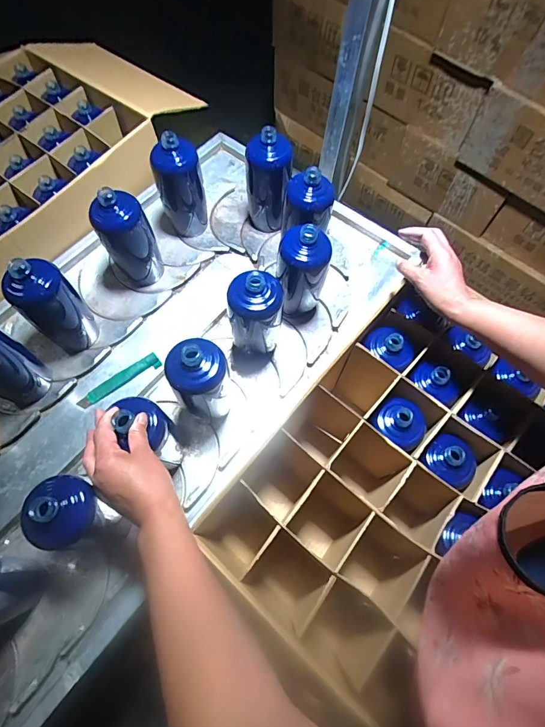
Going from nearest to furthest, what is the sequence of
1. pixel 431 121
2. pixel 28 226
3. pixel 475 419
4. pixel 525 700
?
pixel 525 700
pixel 475 419
pixel 28 226
pixel 431 121

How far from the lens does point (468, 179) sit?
3.743 ft

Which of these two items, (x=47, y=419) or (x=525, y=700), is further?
(x=47, y=419)

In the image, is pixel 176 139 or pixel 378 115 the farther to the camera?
pixel 378 115

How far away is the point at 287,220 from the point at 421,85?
26.03 inches

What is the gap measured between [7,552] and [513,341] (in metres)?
0.72

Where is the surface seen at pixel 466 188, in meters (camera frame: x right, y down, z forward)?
(0.571, -0.514, 1.164)

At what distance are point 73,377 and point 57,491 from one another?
0.27m

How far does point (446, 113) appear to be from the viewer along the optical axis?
1085 mm

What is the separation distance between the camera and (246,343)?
26.14 inches

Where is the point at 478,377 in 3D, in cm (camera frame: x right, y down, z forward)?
(31.5, 2.2, 59.9)

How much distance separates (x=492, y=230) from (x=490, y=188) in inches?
5.38

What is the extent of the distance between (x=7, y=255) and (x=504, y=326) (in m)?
0.76

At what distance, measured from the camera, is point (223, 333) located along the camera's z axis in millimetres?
708

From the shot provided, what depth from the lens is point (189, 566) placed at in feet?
1.16

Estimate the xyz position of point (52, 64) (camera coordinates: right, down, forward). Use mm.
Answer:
(-449, -609, 821)

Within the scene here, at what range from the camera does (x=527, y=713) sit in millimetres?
165

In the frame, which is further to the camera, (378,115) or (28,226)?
(378,115)

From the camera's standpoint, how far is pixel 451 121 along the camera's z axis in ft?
3.59

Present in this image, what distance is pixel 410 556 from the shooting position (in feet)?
1.88

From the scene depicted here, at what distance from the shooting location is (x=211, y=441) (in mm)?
634

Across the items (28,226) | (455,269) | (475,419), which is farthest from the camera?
(28,226)

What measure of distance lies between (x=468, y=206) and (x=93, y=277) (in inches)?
42.39
